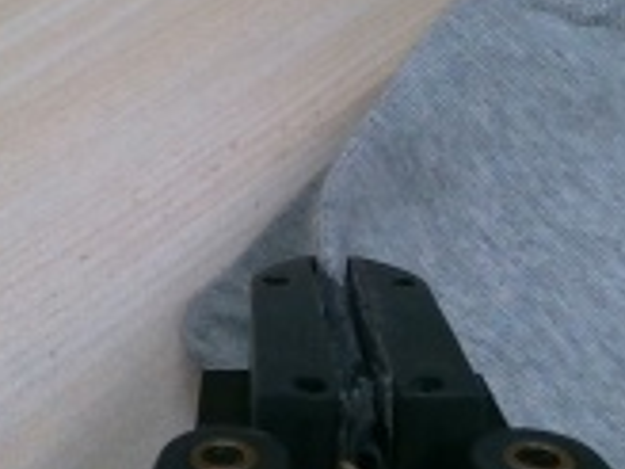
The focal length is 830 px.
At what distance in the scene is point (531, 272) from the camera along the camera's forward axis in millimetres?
133

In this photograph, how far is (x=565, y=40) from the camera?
0.586 ft

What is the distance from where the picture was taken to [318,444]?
78 mm

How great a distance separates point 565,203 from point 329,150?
4.9 cm

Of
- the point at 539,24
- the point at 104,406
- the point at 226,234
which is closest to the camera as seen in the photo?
the point at 104,406

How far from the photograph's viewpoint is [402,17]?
0.193 meters

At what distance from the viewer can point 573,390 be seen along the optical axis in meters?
0.123

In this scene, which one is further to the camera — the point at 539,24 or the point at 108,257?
the point at 539,24

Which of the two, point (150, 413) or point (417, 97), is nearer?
point (150, 413)

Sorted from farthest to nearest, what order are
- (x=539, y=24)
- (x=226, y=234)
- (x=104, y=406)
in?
(x=539, y=24)
(x=226, y=234)
(x=104, y=406)

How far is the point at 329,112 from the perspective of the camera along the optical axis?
0.572 ft

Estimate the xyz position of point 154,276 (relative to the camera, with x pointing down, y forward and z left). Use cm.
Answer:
(0.8, 14.8, 2.9)

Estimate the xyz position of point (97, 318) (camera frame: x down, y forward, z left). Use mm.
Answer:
(15, 142, 38)

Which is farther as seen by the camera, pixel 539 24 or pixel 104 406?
pixel 539 24

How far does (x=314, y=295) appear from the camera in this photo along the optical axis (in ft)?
0.318

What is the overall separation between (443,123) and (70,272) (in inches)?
2.80

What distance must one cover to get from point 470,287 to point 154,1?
0.099 metres

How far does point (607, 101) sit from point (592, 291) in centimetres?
5.7

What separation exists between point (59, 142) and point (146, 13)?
3.9 cm

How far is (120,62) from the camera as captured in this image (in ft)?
0.564

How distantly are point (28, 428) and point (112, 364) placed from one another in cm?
1.7

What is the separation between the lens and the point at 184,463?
0.069 m

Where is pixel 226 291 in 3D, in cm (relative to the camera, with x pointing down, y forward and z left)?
(1.0, 14.7, 1.5)
